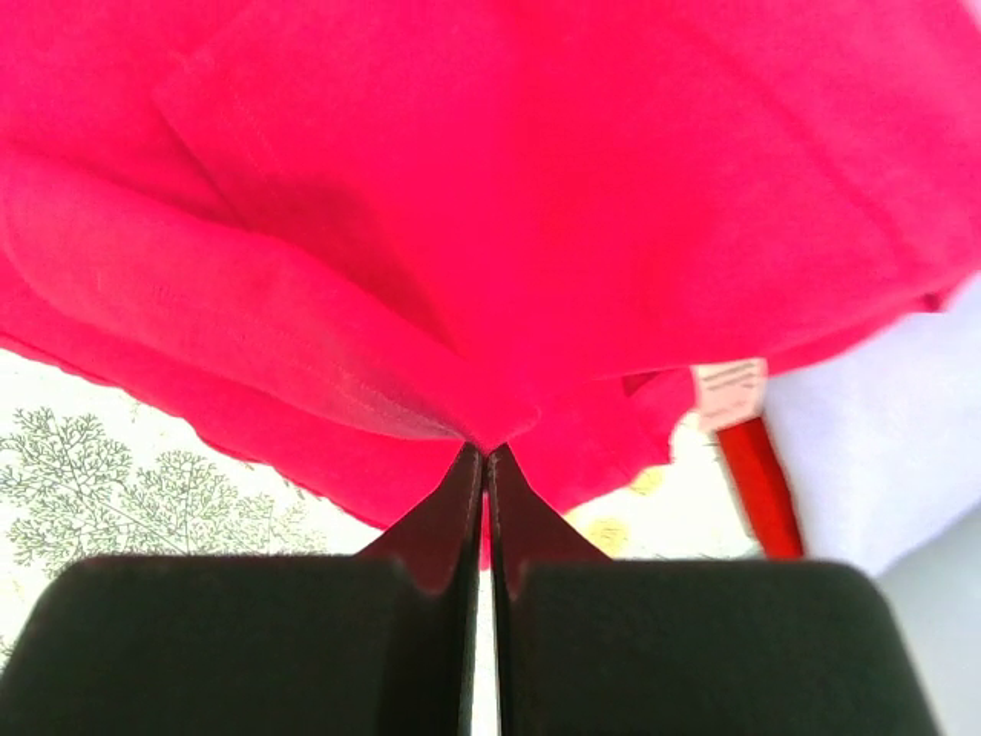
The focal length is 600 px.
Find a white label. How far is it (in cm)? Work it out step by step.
Pixel: (728, 391)
Endpoints: (696, 400), (763, 391)
Span in pixels = √((763 − 696)² + (400 − 391)²) = 68 px
True span ≈ 2.3 cm
Distance = focal length × true span ÷ span in pixels = 600 × 2.3 ÷ 68 = 20.3 cm
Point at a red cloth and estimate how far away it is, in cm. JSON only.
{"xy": [537, 184], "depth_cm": 21.4}
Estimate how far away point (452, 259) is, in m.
0.22
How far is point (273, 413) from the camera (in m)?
0.23
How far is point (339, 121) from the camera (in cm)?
19.6
